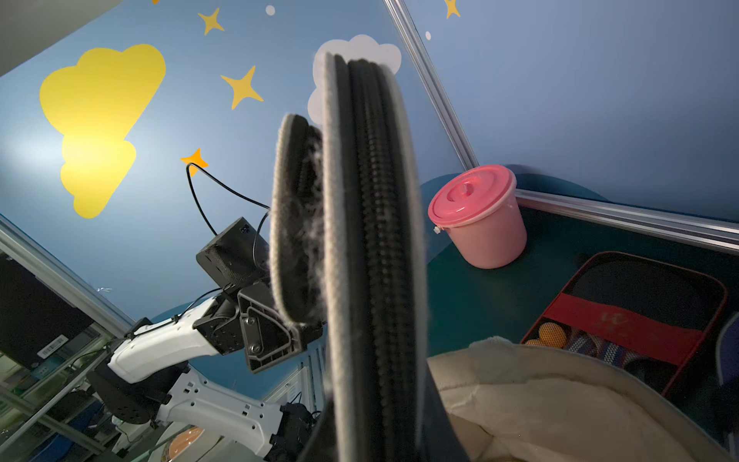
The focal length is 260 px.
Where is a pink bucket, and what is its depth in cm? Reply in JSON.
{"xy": [473, 209], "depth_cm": 57.8}
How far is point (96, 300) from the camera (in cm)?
66.4
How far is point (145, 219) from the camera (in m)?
0.652
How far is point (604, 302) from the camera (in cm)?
43.6
